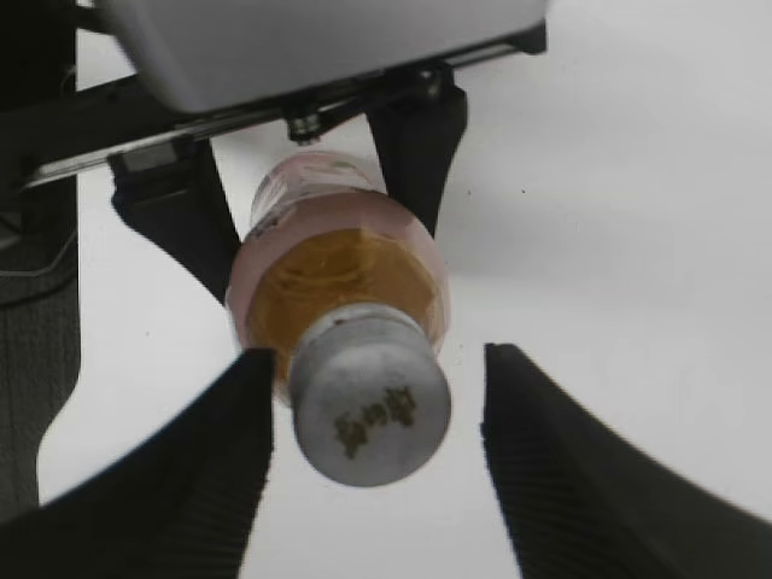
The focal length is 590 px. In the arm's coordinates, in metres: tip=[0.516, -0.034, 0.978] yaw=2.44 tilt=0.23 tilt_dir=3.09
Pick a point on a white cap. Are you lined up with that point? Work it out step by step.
White cap: at (368, 403)
Spot straight below the gripper: (383, 391)
Offset right in the image ≈ -0.006 m
Offset up in the image ≈ 0.007 m, after correcting for the viewing angle (in raw pixels, the point is below the landing spot)
Image right, in the arm's axes = (cos(yaw), sin(yaw)) = (cos(2.44), sin(2.44)) = (-0.764, 0.645)
Image up, in the arm's axes = (-sin(yaw), cos(yaw)) = (-0.645, -0.764)
Move = offset right * image right + offset up * image up = -0.006 * (-0.764, 0.645) + 0.007 * (-0.645, -0.764) = (0.000, -0.009) m
Goal = tip + move = (0.516, -0.034) + (0.000, -0.009) = (0.516, -0.043) m
Distance to move = sqrt(0.000^2 + (-0.009)^2) = 0.009 m
Lined up (within 0.02 m)? 0.009 < 0.02, so yes
